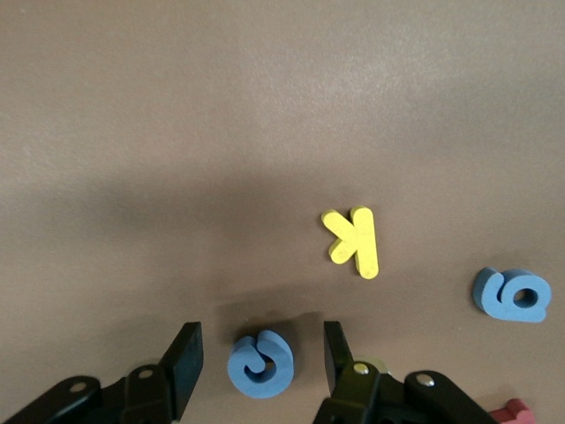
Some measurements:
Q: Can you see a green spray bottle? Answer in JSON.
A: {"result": false}
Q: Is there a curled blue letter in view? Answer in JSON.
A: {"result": true}
